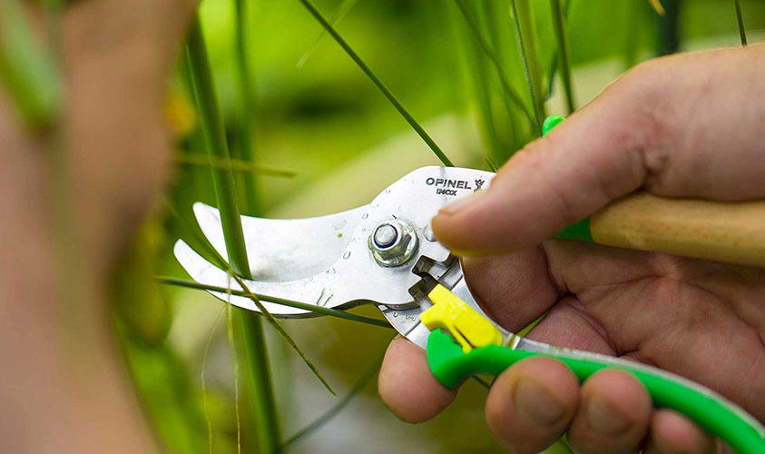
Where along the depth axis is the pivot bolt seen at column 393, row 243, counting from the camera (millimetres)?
297 millimetres

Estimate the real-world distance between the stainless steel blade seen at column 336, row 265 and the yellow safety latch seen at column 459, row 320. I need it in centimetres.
4.3 centimetres

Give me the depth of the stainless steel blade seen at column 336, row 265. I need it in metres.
0.305 metres

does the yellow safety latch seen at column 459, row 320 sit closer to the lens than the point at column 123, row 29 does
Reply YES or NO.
NO

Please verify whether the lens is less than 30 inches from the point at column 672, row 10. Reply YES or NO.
YES

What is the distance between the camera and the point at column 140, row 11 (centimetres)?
19.8 centimetres

